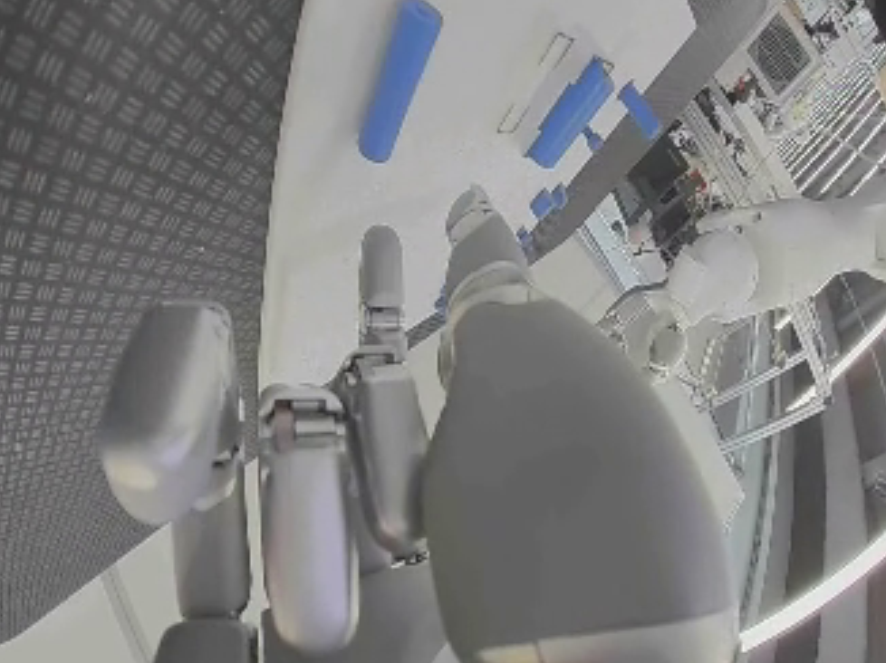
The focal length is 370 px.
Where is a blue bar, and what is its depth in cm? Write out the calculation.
Pixel: (398, 74)
Edges: (371, 158), (424, 0)
Size in pixels = √((424 - 371)² + (158 - 0)²) = 167 px
Physical size ≈ 5.0 cm
Depth = focal length · physical size / size in pixels = 370 · 5.0 / 167 = 11.1 cm
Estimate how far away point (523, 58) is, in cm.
16.0
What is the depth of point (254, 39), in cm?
8.3
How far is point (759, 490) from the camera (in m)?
2.131
